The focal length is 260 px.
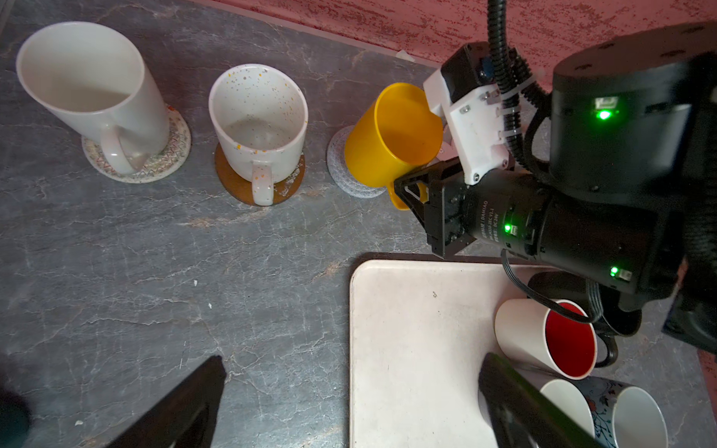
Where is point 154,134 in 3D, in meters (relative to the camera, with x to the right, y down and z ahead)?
(-0.211, -0.086, 0.261)

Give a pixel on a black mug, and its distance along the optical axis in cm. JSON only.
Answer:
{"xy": [558, 285], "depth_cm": 37.8}

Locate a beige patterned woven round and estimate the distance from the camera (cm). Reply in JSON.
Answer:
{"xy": [165, 159], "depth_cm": 30.0}

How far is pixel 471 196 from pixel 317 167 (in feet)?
0.722

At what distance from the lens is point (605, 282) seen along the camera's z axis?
0.500ft

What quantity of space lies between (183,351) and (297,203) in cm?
19.6

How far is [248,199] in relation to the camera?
31.5 cm

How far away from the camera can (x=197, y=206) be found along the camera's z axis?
0.306 meters

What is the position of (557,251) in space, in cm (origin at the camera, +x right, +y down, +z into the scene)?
(12.4, 1.6, 16.6)

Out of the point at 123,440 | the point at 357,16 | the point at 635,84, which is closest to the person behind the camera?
the point at 123,440

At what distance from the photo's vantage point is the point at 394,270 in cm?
36.1

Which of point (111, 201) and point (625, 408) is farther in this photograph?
point (625, 408)

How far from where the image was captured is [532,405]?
7.2 centimetres

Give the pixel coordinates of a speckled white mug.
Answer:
[261, 123]

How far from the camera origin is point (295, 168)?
0.333m

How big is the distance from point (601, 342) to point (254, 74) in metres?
0.518

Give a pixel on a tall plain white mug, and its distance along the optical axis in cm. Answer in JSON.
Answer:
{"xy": [89, 83], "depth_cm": 24.3}

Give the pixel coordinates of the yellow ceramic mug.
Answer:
[389,140]

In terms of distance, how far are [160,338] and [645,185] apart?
39.0 cm

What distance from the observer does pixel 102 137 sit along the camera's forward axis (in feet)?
0.676

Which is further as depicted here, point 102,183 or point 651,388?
point 651,388

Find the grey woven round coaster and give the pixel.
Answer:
(341, 172)

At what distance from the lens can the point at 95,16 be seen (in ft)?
1.043
